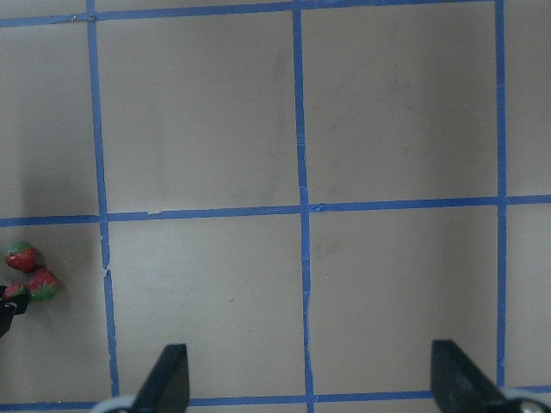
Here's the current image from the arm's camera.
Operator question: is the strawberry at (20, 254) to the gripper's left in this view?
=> yes
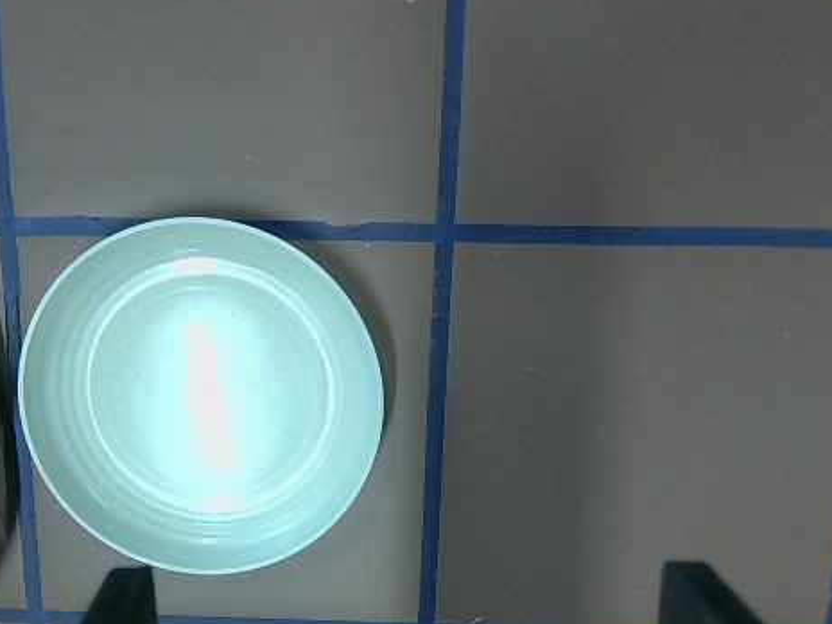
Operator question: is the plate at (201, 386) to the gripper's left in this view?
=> yes
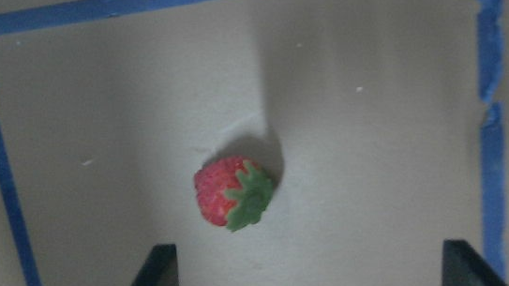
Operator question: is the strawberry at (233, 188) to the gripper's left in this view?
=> yes
